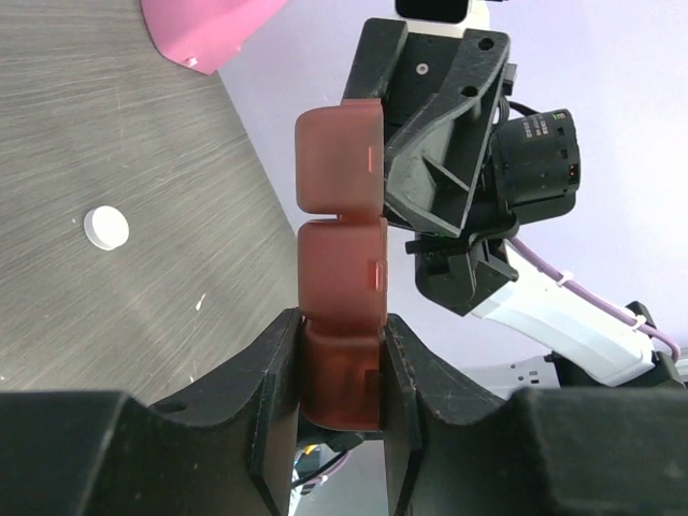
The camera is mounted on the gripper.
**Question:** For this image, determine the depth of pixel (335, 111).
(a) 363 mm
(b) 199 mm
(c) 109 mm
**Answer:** (c)

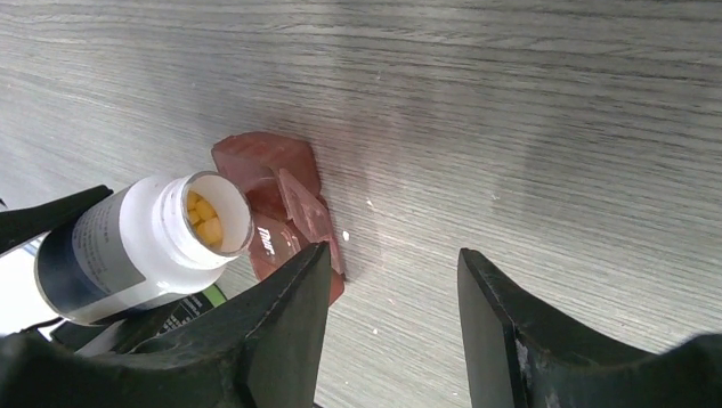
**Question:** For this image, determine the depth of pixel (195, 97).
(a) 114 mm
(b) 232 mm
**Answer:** (b)

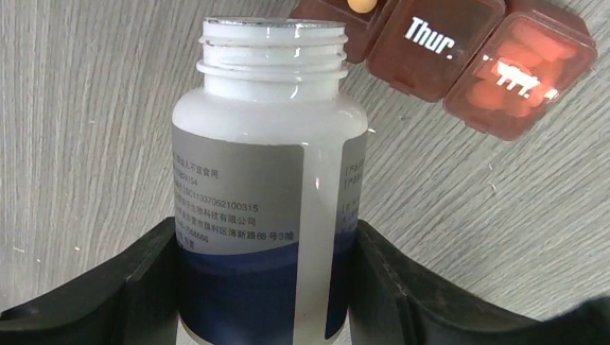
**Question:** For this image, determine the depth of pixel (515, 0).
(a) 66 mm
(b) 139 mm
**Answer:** (b)

